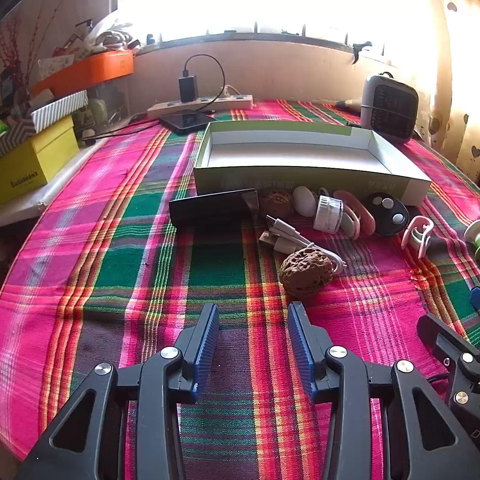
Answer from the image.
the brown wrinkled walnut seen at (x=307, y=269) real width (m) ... 0.030
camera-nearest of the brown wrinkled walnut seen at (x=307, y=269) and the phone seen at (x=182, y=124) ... brown wrinkled walnut
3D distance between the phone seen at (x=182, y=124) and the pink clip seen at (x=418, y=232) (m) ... 0.390
